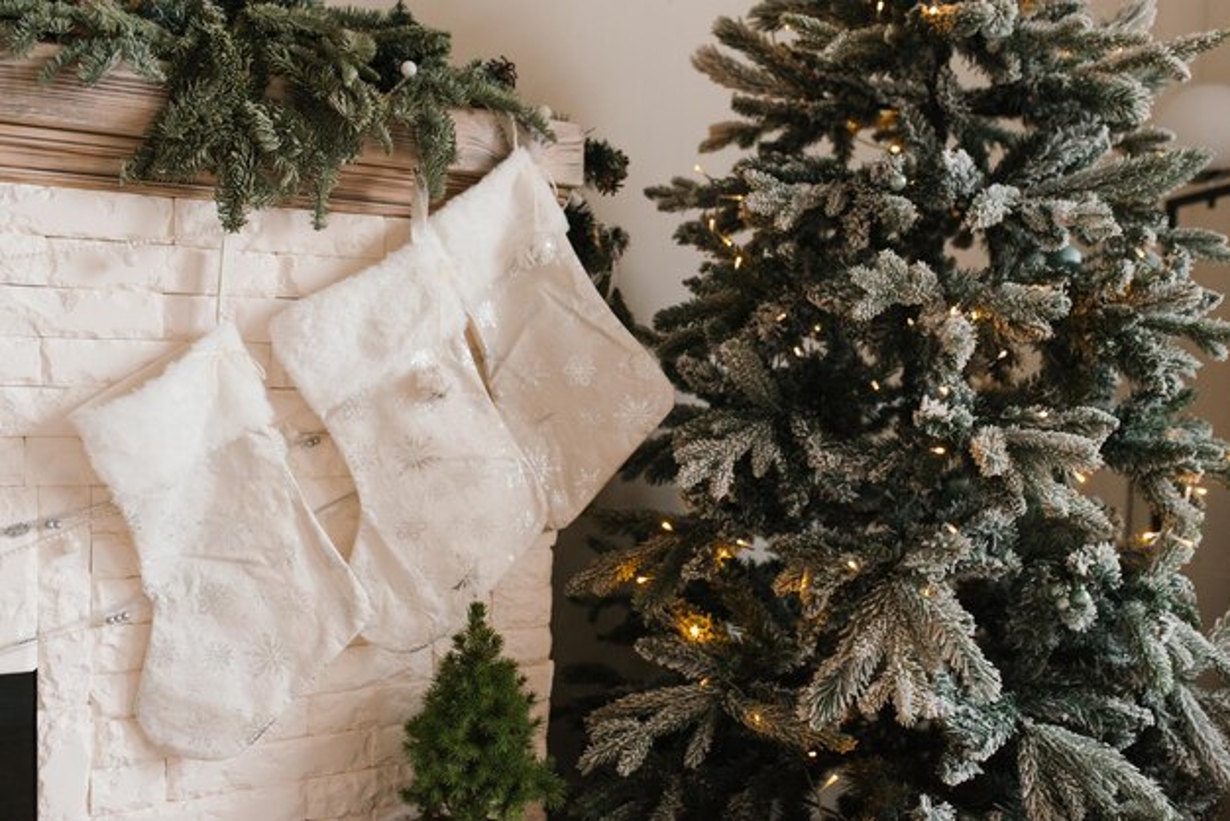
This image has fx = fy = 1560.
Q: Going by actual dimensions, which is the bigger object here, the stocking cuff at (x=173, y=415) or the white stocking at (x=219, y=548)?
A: the white stocking
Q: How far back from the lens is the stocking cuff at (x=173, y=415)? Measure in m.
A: approximately 1.73 m
